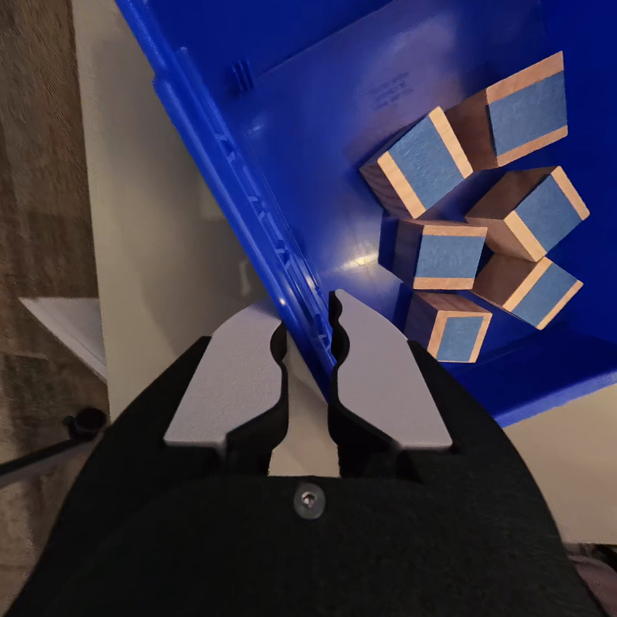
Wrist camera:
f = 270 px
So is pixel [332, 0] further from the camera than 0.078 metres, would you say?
Yes.

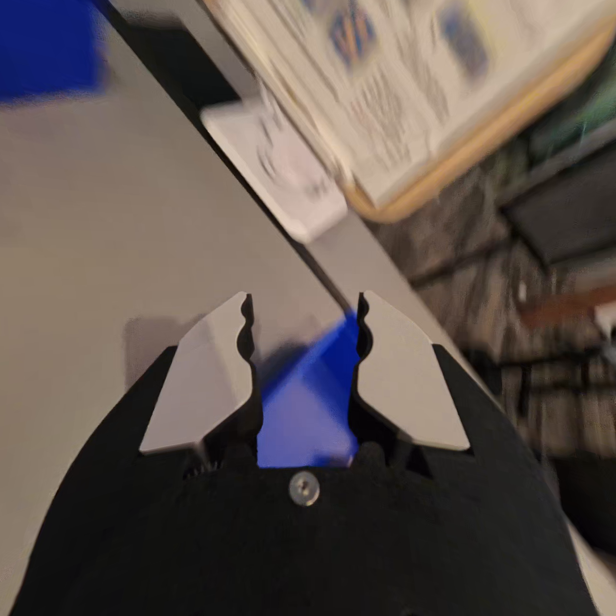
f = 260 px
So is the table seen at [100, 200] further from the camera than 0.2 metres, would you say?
Yes.

